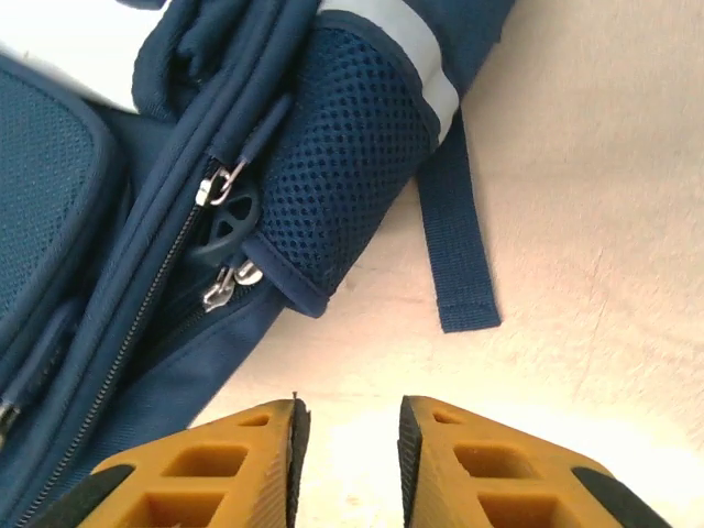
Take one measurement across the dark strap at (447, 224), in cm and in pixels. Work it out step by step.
Actual span: about 2.3 cm
Opposite edges: (424, 229), (476, 220)
Apparent span = sqrt((476 - 424)^2 + (229 - 220)^2) = 53 px
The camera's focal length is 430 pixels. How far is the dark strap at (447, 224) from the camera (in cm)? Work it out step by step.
Distance from the camera = focal length * actual span / apparent span = 430 * 2.3 / 53 = 18.7 cm
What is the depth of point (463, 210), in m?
0.181
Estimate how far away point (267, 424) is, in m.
0.078
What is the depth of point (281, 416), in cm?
8.0
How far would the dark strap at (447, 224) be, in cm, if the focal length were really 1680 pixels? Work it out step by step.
Distance from the camera = focal length * actual span / apparent span = 1680 * 2.3 / 53 = 72.9 cm
